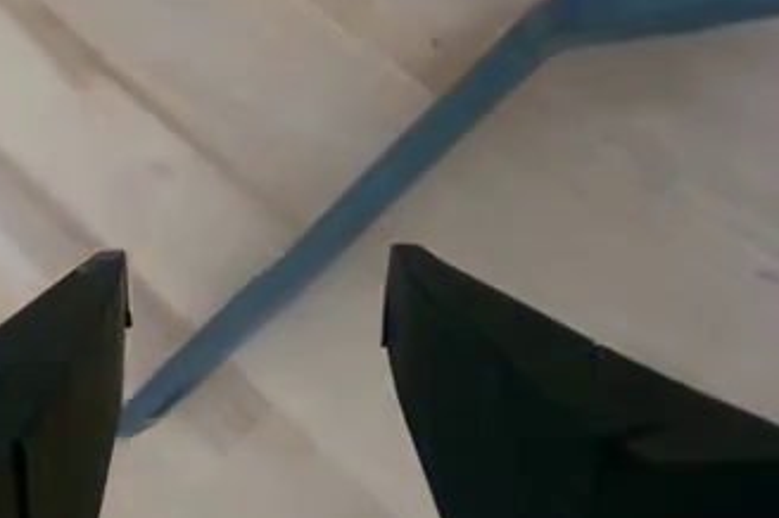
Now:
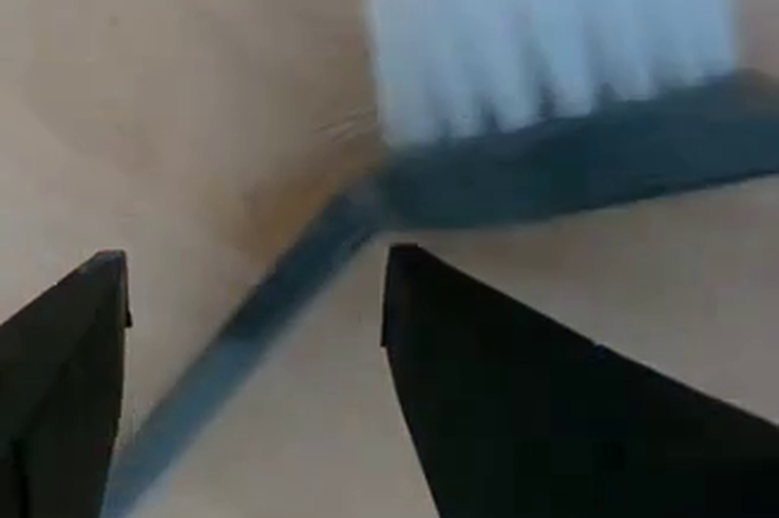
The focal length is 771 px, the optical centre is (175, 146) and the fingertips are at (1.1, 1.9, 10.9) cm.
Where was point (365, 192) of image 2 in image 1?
[536, 19]
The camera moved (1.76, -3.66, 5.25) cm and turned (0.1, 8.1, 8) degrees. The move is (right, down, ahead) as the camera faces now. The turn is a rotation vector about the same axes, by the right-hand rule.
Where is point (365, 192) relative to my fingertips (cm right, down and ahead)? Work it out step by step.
Same point in image 1: (536, 19)
Lens distortion: small
Corrected for the turn = (536, 19) rotated by (-0.1, -8.1, -8) degrees = (391, -12)
Parallax in y = -12 - 192 = -204 px
Pixels from centre = -12 - 146 = -158 px
Depth = (focal length * move down - pixels from centre * move ahead) / parallax = (771 * (-3.66) - (-158) * 5.25) / (-204) = (-2821.86 - (-829.5)) / (-204) = -1992.36 / (-204) = 9.8 cm
Right of the camera = (x - centre x) * depth / focal length = (365 - 175) * 9.8 / 771 = 2.4 cm
Down from the camera = (y - centre y) * depth / focal length = (192 - 146) * 9.8 / 771 = 0.6 cm
From the fingertips = (right, down, depth) - fingertips = (2.4, 0.6, 9.8) - (1.1, 1.9, 10.9) = (1.3, -1.3, -1.1) cm
Between the fingers? maybe
